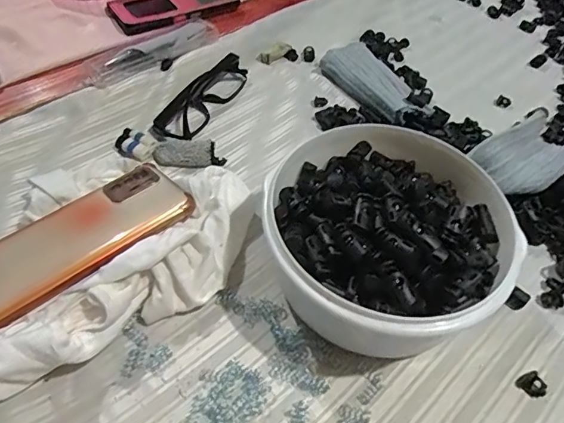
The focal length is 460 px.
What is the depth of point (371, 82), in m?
0.48
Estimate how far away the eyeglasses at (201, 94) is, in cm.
46.5
